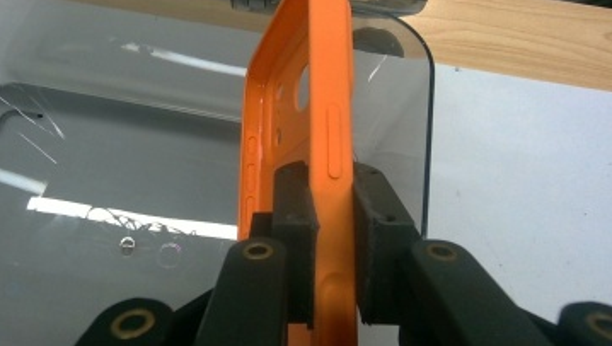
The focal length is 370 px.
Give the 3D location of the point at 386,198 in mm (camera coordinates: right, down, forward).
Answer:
(18, 6, 84)

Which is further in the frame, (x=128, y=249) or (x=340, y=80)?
(x=128, y=249)

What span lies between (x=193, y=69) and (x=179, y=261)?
118 millimetres

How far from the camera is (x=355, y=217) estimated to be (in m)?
0.086

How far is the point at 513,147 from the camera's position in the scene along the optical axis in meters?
0.231

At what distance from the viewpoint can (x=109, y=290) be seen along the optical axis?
0.179m

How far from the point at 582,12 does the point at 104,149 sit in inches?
14.54

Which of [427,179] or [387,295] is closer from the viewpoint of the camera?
[387,295]

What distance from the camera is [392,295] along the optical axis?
0.253 ft

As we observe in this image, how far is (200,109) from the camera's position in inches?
8.61

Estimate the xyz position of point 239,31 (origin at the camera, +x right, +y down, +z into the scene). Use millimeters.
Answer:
(-44, -93, 241)

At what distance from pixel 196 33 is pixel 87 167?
108 millimetres

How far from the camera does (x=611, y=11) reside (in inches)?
12.22

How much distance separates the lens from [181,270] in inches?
7.31

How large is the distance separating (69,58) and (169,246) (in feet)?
0.448

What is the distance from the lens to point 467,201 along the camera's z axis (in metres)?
0.216

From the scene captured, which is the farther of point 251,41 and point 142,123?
point 251,41
